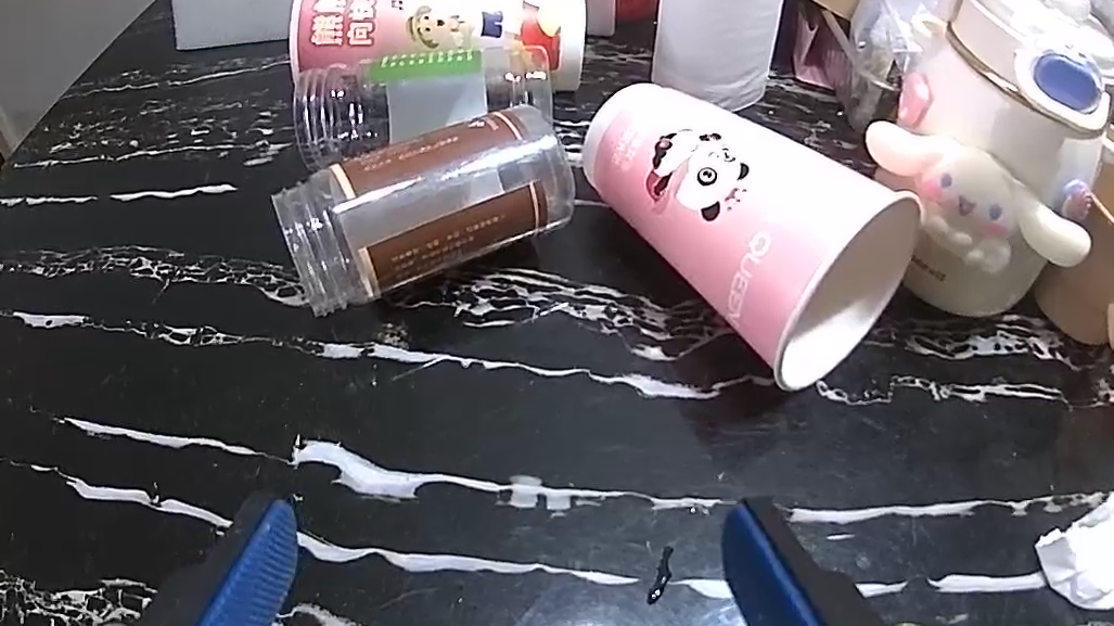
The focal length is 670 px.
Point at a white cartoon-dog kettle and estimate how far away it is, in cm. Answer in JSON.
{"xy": [1002, 137], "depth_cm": 19.4}
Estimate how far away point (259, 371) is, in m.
0.274
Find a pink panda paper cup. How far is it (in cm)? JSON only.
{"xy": [797, 250], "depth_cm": 20.6}
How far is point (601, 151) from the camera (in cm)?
28.5
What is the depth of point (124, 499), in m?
0.236
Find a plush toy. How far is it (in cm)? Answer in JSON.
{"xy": [973, 205], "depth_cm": 20.7}
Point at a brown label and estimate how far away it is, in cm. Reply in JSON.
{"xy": [514, 215], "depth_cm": 27.4}
